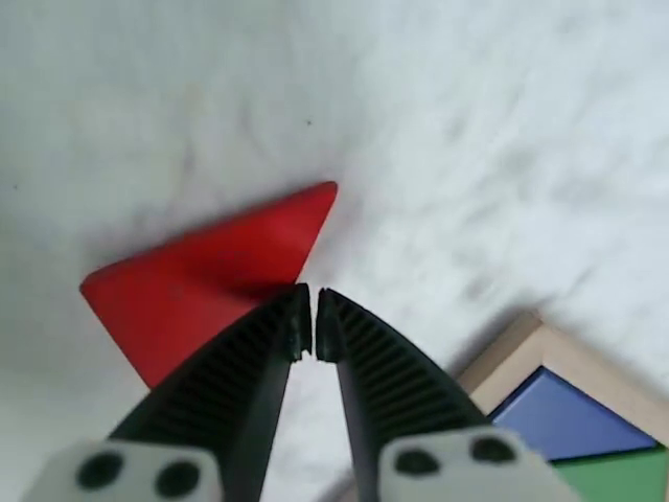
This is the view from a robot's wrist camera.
Operator: How far would I have to move to get from the red triangle at (188,276) to point (166,307) in a straight line in inches? Leave out the unit.
Robot: 0.5
Operator: Which is closer to the camera if you compare point (480,333) and point (453,50)?
Robot: point (453,50)
Operator: Tell me: the red triangle at (188,276) or point (239,346), which is nearer the camera?
Robot: point (239,346)
Operator: How far does the camera sit from point (166,307) in inches? Leave out the unit.
Robot: 5.5
Operator: From where this photo was taken, how far away is point (590,130) in inches? Leave out the unit.
Robot: 4.7
Operator: Which sits further from the lens, point (548,411) or point (188,47)?
Robot: point (548,411)
Operator: What is the distance between point (480,333) and point (453,50), measured point to point in inches? Leave out the unit.
Robot: 3.1
